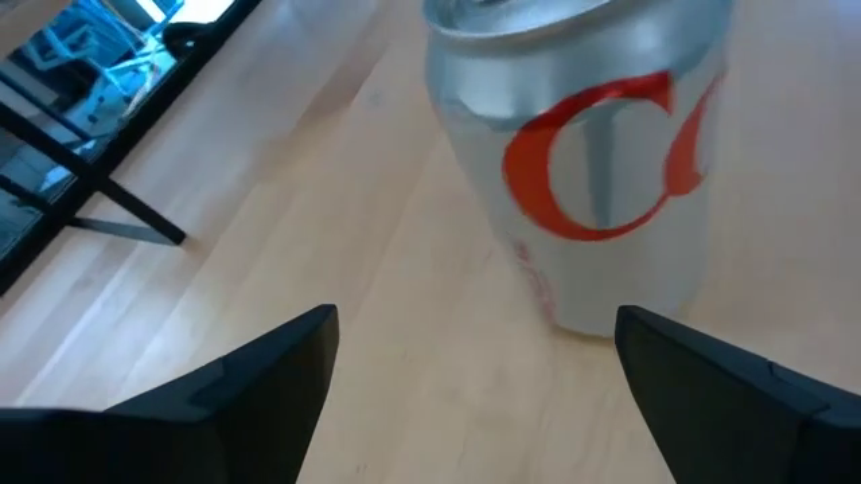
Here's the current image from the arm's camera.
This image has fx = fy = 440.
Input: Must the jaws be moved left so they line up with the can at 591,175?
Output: no
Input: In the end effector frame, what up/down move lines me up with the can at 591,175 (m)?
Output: 0.037 meters up
